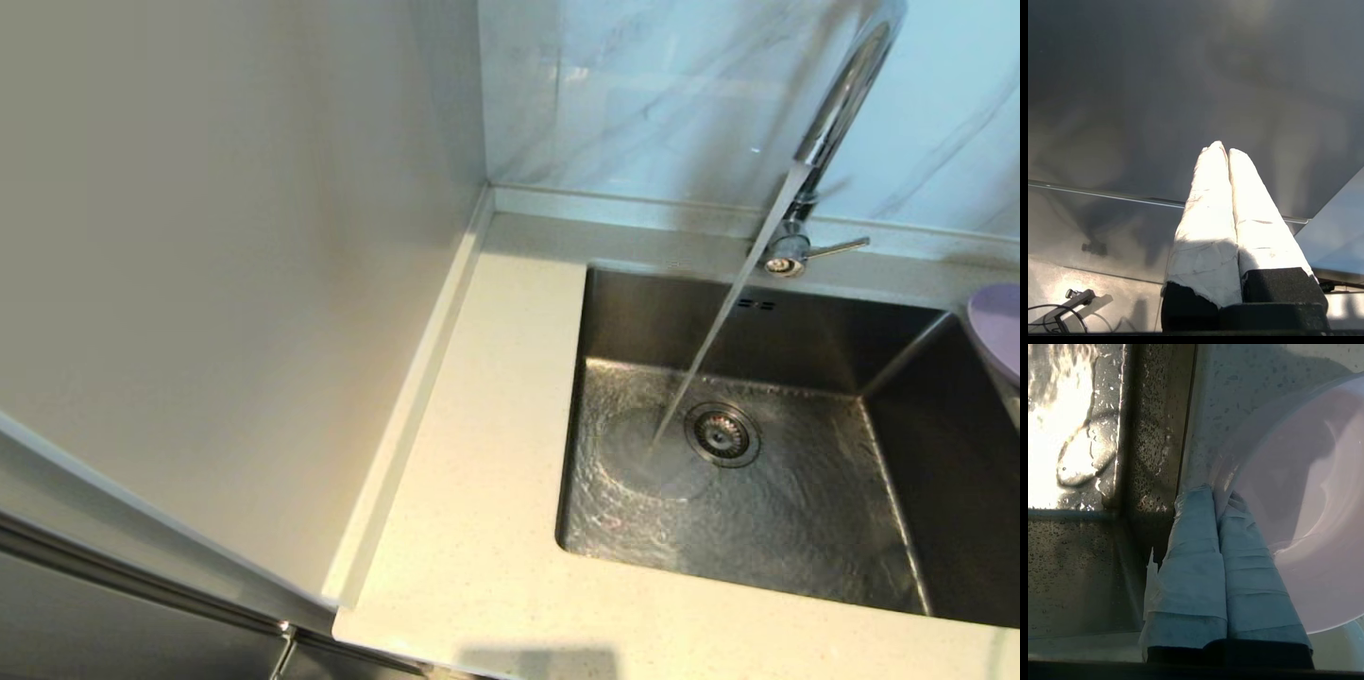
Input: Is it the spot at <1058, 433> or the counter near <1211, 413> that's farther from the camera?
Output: The spot at <1058, 433>.
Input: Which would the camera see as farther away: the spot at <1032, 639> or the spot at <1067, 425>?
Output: The spot at <1067, 425>.
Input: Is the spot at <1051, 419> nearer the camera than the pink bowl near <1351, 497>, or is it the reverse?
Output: The pink bowl near <1351, 497>.
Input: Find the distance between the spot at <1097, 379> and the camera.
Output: 0.34 m.
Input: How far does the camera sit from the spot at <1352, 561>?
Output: 0.20 m.
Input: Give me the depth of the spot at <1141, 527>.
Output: 0.31 m.
